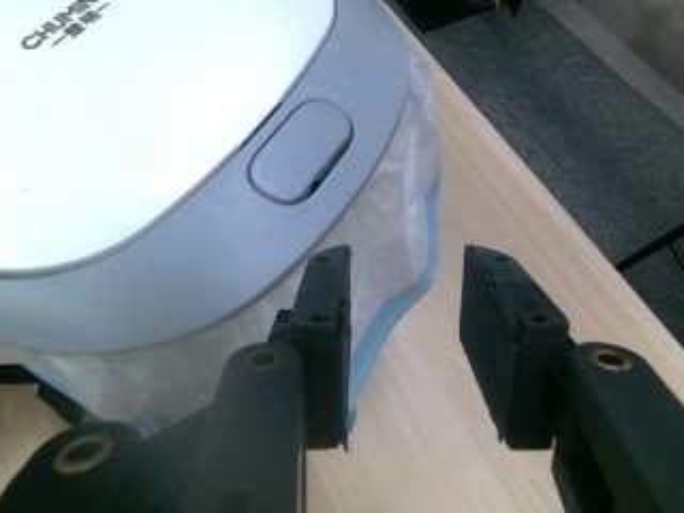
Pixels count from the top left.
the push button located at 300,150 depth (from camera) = 6 inches
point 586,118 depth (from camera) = 52 inches
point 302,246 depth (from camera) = 5 inches
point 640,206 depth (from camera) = 47 inches
